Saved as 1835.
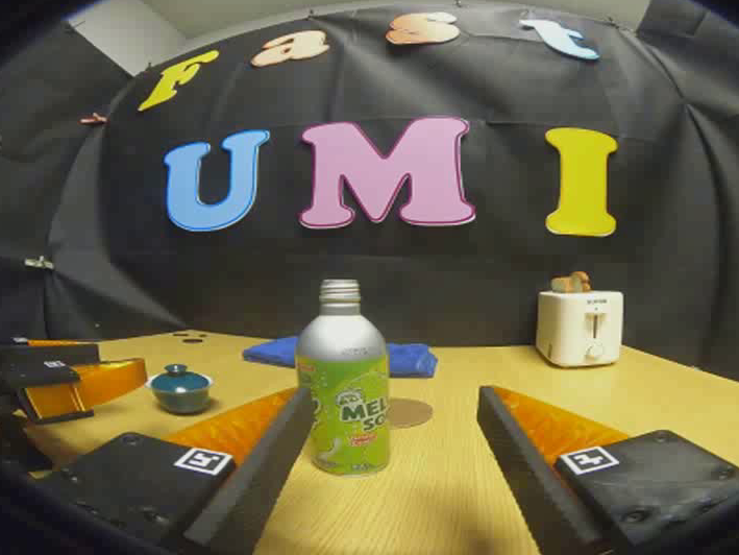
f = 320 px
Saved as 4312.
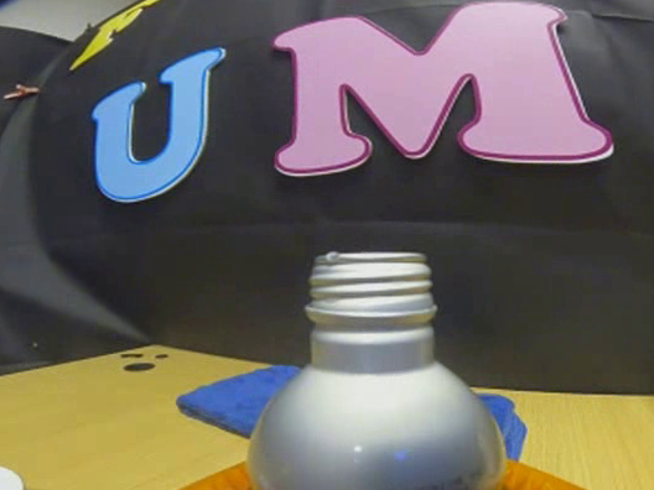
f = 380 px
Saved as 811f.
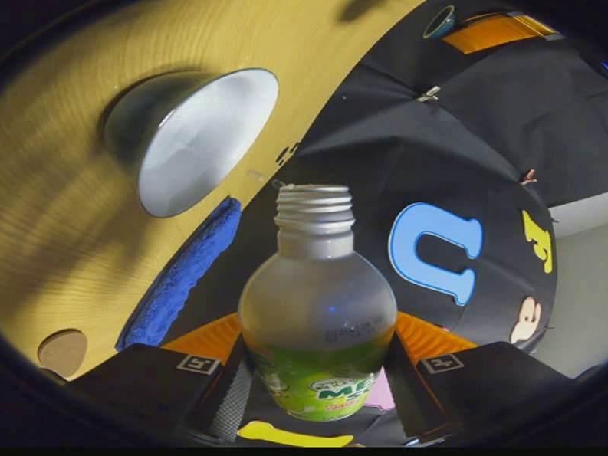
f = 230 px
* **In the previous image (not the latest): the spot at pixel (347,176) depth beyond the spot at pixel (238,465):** 29 cm.
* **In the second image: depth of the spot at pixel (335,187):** 41 cm.
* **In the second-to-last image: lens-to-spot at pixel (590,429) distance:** 23 cm.
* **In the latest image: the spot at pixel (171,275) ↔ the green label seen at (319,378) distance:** 22 cm.
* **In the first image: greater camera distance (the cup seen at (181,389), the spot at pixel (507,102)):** The spot at pixel (507,102).
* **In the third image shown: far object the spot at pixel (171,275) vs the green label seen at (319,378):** The spot at pixel (171,275).
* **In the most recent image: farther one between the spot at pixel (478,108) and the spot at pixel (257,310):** The spot at pixel (478,108).
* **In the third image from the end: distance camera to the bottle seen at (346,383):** 19 cm.
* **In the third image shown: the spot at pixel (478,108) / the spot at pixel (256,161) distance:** 73 cm.
